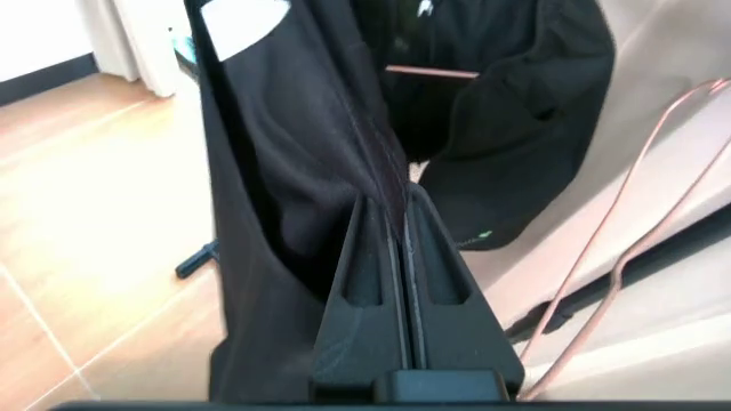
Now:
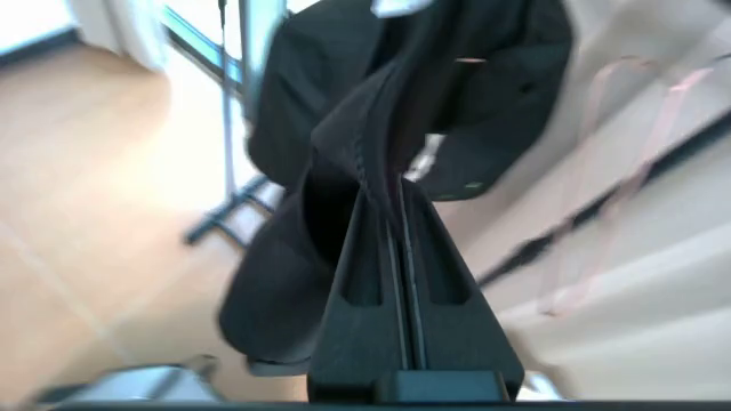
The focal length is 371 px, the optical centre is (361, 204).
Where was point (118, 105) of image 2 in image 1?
[125, 132]
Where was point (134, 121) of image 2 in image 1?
[139, 148]
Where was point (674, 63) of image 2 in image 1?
out of view
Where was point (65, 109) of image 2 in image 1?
[73, 136]
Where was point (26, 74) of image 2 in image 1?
[41, 102]
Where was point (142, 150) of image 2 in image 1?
[143, 177]
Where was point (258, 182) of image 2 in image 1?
hidden
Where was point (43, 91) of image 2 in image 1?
[54, 119]
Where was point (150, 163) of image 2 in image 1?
[150, 192]
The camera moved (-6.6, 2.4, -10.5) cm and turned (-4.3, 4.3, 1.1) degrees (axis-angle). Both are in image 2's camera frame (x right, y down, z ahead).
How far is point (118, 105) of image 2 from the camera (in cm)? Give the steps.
Same point in image 1: (125, 132)
Lens distortion: small
With the camera's turn undone = (125, 132) rotated by (4.3, -4.3, -1.1) degrees = (77, 103)
Parallax in x = 77 - 118 = -41 px
Pixels from centre = 77 - 361 = -284 px
Depth = (focal length * move right - pixels from centre * move ahead) / parallax = (371 * (-6.6) - (-284) * (-10.5)) / (-41) = (-2448.6 - 2982) / (-41) = -5430.6 / (-41) = 132.5 cm
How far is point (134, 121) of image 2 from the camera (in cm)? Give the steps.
Same point in image 1: (139, 148)
Lens distortion: small
With the camera's turn undone = (139, 148) rotated by (4.3, -4.3, -1.1) degrees = (94, 120)
Parallax in x = 94 - 134 = -40 px
Pixels from centre = 94 - 361 = -267 px
Depth = (focal length * move right - pixels from centre * move ahead) / parallax = (371 * (-6.6) - (-267) * (-10.5)) / (-40) = (-2448.6 - 2803.5) / (-40) = -5252.1 / (-40) = 131.3 cm
